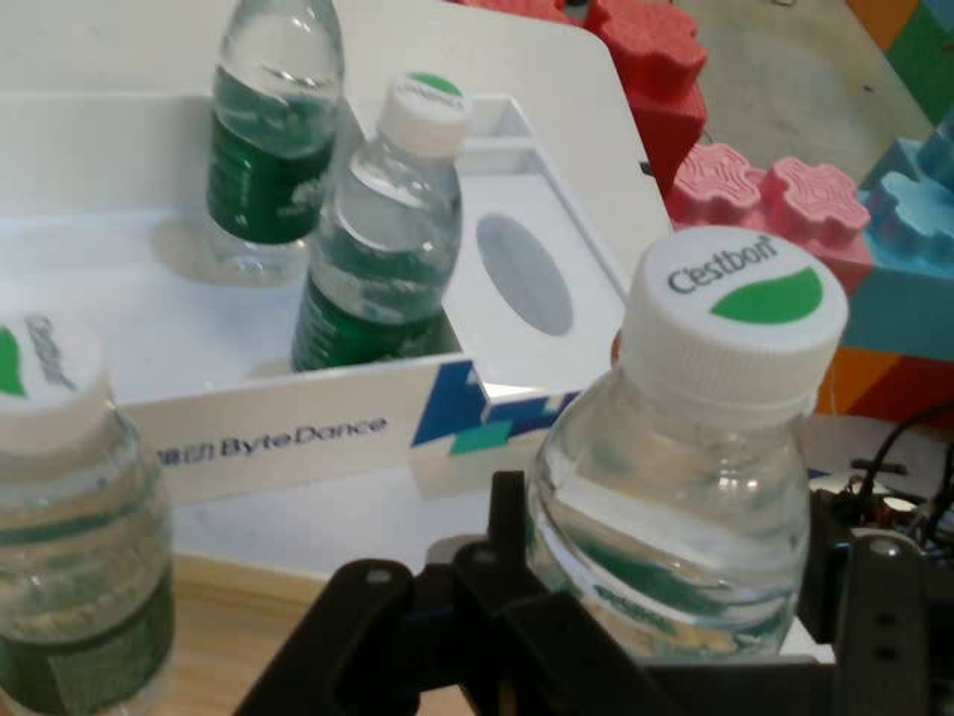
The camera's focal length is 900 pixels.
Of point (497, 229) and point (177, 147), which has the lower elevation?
point (177, 147)
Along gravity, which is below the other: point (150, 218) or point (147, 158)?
point (150, 218)
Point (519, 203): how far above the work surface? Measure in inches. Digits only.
2.9
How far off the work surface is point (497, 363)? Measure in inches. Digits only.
2.9
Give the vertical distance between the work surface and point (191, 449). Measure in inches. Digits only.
1.7
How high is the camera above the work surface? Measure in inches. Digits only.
14.4
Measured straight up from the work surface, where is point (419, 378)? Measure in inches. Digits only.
2.8
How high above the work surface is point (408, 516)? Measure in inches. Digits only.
0.0
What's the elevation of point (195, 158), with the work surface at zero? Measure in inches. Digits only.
1.5
